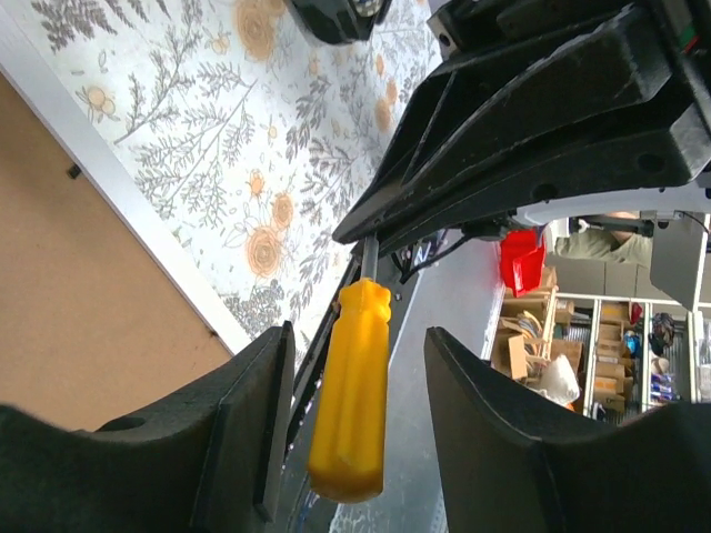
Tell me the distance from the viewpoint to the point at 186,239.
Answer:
32.0 cm
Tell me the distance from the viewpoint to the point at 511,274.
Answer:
110.6 cm
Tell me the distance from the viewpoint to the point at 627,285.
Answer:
439.4 cm
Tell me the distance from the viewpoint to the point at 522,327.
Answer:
347.2 cm
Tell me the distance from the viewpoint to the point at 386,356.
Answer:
13.1 cm
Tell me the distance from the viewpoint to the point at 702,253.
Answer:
102.3 cm
